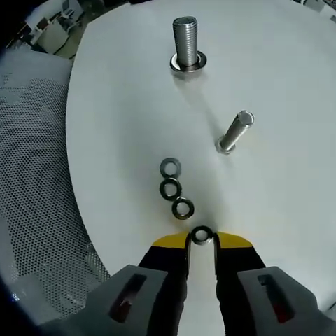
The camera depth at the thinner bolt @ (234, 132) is 7.9 centimeters.
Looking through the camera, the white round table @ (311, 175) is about 10.0 centimeters away.
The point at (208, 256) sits 11.4 centimeters from the camera.
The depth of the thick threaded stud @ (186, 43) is 9.0 centimeters.
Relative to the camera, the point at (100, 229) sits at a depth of 13.7 centimeters.
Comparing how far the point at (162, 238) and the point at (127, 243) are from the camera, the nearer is the point at (162, 238).
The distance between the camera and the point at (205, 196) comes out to 12.0 centimeters.
